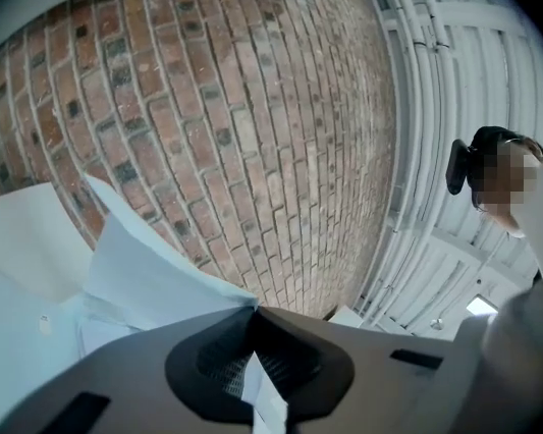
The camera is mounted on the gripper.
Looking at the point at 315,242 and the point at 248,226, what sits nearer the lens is the point at 248,226.
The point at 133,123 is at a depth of 226 mm.
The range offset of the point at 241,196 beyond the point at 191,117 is 145 mm.
